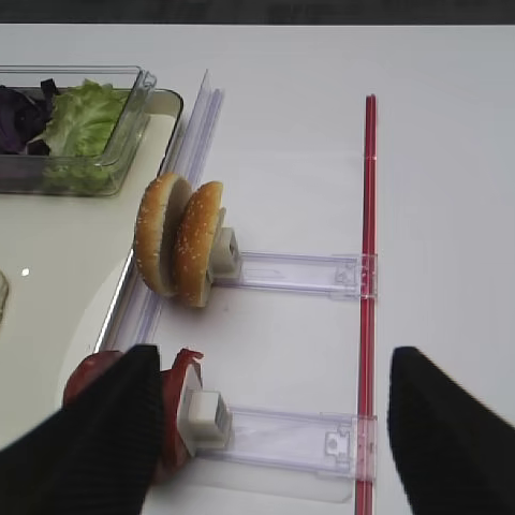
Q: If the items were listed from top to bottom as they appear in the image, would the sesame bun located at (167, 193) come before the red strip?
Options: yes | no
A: yes
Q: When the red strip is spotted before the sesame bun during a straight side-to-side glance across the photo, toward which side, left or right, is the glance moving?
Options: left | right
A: left
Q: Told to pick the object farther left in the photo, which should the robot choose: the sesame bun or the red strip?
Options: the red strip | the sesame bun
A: the sesame bun
